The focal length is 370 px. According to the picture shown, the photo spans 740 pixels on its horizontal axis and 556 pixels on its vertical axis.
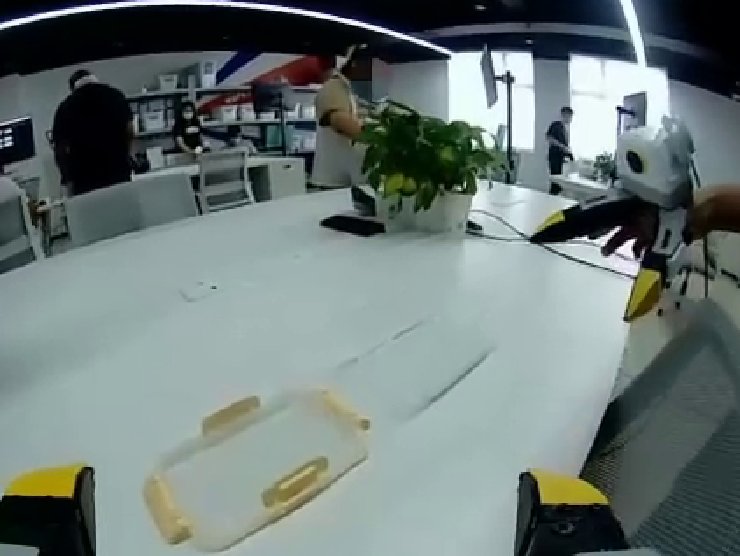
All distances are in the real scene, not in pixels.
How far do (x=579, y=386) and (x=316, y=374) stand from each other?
1.048ft

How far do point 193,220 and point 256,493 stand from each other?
1.013 meters

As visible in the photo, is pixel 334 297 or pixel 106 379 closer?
pixel 106 379

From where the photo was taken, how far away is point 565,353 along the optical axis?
0.452 metres

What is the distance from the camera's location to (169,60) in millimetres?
4710

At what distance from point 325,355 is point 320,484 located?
0.193 metres

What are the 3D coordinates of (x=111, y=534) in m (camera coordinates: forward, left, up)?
(0.178, 0.188, -0.195)

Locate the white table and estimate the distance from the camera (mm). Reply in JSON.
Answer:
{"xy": [334, 325], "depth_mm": 500}

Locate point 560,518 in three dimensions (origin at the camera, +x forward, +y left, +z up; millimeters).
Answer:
(74, -54, -61)

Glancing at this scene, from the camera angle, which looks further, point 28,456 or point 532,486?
point 28,456

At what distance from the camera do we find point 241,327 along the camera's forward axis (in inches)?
19.05

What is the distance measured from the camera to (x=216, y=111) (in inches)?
215.40

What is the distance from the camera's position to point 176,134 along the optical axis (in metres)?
4.360

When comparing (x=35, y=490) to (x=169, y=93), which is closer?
(x=35, y=490)

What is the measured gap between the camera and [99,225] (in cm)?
93.1

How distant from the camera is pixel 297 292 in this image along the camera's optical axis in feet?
1.946

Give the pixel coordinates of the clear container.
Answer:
[256, 469]

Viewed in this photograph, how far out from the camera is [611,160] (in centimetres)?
306.5

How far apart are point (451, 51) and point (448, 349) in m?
7.083
